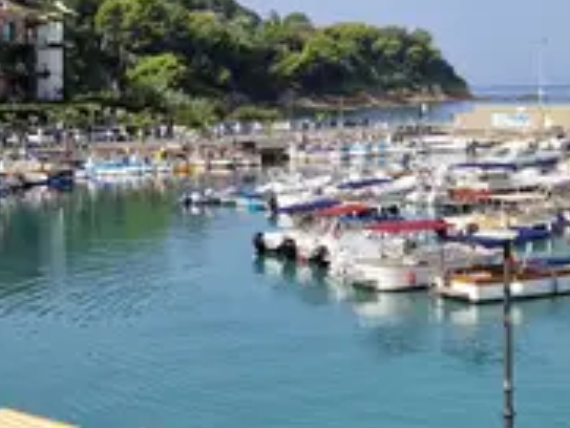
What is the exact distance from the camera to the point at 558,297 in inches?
1700

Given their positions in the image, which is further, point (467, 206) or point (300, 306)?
point (467, 206)

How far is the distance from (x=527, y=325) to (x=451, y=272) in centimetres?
427

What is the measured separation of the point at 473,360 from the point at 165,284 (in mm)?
15104

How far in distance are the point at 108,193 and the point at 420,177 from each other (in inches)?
726

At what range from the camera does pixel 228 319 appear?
1584 inches

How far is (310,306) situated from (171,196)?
34.5m

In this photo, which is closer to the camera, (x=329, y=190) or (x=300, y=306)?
(x=300, y=306)

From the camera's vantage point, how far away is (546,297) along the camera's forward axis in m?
42.9

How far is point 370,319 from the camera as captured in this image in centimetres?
4028

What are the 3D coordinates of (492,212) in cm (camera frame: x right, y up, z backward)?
(937, 10, -5980)

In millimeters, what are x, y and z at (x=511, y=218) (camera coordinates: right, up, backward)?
(9986, -176, -58478)

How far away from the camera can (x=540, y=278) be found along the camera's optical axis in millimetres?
42972

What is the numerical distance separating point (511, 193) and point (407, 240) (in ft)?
67.2

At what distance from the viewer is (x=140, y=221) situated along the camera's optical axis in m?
64.3

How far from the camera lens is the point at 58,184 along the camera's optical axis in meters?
79.2

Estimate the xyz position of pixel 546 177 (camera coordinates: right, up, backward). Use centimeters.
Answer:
(1445, 205, -7339)

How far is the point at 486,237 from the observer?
5106 cm

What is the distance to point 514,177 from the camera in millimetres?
73276

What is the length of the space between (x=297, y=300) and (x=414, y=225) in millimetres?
5683
